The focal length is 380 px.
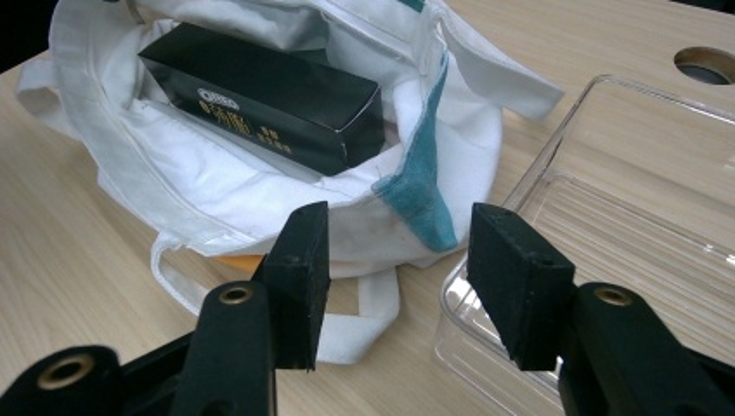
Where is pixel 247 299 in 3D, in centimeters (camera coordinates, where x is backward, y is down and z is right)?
(-6.8, 1.6, -2.2)

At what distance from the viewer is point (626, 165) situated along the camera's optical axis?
0.833 ft

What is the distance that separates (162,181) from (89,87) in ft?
0.368

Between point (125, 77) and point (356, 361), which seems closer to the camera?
point (356, 361)

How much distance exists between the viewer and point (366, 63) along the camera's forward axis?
24.6 cm

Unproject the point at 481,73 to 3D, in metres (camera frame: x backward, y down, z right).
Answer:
(-0.202, -0.072, 0.061)

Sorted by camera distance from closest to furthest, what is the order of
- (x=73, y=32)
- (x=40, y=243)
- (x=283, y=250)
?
(x=283, y=250) < (x=40, y=243) < (x=73, y=32)

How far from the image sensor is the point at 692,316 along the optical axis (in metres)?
0.195

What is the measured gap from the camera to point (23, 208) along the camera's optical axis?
280 mm

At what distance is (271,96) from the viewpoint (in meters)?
0.238

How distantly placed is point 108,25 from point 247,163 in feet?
0.620

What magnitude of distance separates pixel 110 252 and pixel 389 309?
7.54 inches

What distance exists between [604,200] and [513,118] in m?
0.088

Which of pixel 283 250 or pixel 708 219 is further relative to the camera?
pixel 708 219

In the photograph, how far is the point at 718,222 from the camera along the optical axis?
0.736ft

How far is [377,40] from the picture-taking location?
22.9 centimetres

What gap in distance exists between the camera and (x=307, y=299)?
0.239 ft
